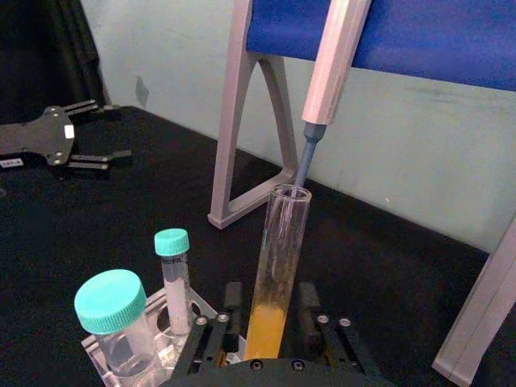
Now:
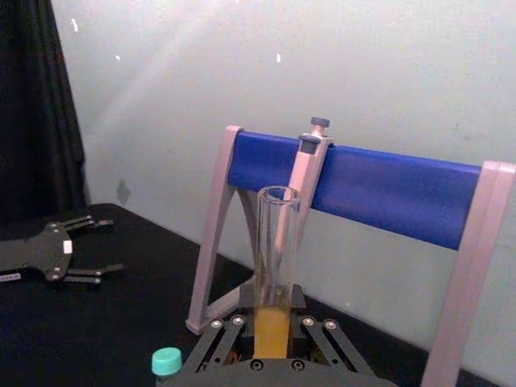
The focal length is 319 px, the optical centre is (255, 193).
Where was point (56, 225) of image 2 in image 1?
[56, 109]
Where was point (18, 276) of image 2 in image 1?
[20, 162]
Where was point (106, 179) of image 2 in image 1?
[123, 78]
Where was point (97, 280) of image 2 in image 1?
[104, 167]
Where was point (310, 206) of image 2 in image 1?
[351, 65]
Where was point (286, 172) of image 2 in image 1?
[319, 19]
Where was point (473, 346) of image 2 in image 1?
out of view
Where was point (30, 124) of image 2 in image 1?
[33, 17]
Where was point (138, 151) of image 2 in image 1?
[150, 41]
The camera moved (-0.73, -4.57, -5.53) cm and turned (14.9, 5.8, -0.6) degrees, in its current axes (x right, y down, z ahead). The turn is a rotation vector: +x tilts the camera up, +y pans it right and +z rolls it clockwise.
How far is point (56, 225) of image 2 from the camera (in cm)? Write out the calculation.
Match in image 1: (56, 109)
Lens distortion: small
With the camera's turn undone = (56, 109) rotated by (-14.9, -5.8, 0.6) degrees = (17, 189)
Shift in x = 17 - 56 = -39 px
Pixels from centre = 17 - 255 = -238 px
Depth = (focal length * move right - pixels from centre * move ahead) / shift = (319 * (-0.73) - (-238) * (-5.53)) / (-39) = (-232.87 - 1316.14) / (-39) = -1549.01 / (-39) = 39.7 cm
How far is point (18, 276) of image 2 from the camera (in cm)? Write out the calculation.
Match in image 1: (20, 162)
Lens distortion: small
With the camera's turn undone = (20, 162) rotated by (-14.9, -5.8, 0.6) degrees = (-36, 244)
Shift in x = -36 - 18 = -54 px
Pixels from centre = -36 - 255 = -291 px
Depth = (focal length * move right - pixels from centre * move ahead) / shift = (319 * (-0.73) - (-291) * (-5.53)) / (-54) = (-232.87 - 1609.23) / (-54) = -1842.1 / (-54) = 34.1 cm
